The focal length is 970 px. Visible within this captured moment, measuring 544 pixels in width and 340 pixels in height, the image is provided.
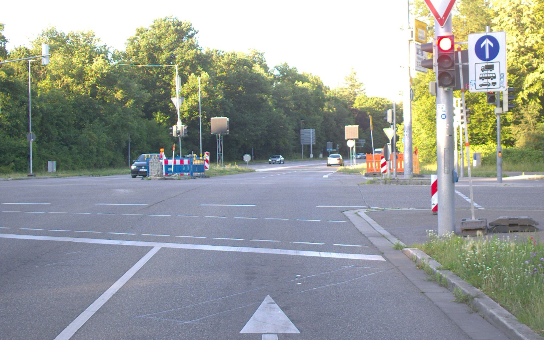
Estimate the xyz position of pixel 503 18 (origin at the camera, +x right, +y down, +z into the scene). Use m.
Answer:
(18.05, -11.36, 75.14)

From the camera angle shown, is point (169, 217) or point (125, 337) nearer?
point (125, 337)

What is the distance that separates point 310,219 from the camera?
62.7 ft

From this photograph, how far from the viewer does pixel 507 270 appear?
996 centimetres

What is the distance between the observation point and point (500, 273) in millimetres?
9984

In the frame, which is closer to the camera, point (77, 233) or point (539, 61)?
point (77, 233)

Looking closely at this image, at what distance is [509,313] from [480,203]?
14922 mm

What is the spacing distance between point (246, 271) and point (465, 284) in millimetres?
2849

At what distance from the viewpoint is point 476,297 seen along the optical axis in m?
9.23

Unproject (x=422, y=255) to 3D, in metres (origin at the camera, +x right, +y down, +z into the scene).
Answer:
(1.99, 1.15, 12.74)

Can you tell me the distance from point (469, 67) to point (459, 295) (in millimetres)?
6108

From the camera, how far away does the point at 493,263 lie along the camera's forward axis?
395 inches

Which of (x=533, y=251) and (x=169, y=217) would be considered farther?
(x=169, y=217)

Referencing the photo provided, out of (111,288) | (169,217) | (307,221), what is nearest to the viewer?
(111,288)

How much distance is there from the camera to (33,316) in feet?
28.6

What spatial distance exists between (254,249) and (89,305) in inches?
200

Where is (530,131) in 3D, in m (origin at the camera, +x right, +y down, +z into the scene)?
(17.47, -2.37, 65.22)

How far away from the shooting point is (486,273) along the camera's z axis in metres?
10.2

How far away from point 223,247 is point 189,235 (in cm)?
200

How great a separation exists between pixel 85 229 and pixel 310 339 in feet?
34.3

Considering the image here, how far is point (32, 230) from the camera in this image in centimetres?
1746

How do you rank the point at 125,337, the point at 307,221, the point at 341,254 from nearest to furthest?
the point at 125,337 → the point at 341,254 → the point at 307,221

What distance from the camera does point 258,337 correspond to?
25.5 feet
